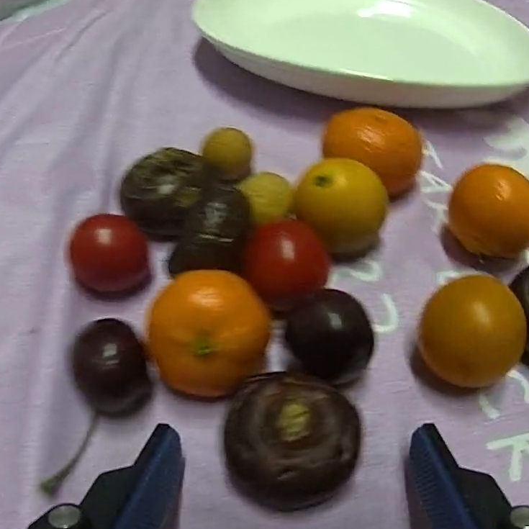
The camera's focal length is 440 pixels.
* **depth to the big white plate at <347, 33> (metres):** 0.28
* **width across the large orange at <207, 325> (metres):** 0.04
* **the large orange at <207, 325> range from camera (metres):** 0.12
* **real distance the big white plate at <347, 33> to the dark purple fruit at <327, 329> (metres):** 0.27
